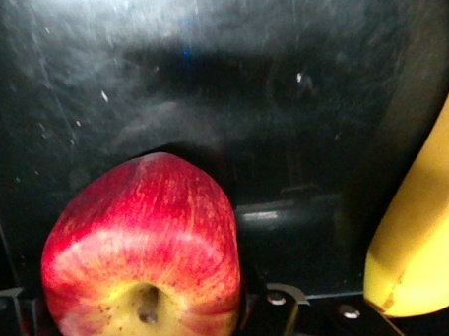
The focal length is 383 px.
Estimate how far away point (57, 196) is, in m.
0.18
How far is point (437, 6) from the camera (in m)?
0.15
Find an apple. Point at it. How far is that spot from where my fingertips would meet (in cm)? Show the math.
Where the fingertips would meet: pixel (155, 262), depth ~ 16.4 cm
Apple: pixel (142, 267), depth ~ 11.3 cm
Forward = object depth - fingertip depth = 11.3 - 16.4 = -5.1 cm
Right of the fingertips ~ -0.1 cm
Down from the fingertips ~ -1.8 cm
Straight-line distance = sqrt(forward**2 + right**2 + down**2) = sqrt((-5.1)**2 + (-0.1)**2 + (-1.8)**2) = 5.4 cm
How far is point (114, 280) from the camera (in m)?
0.11
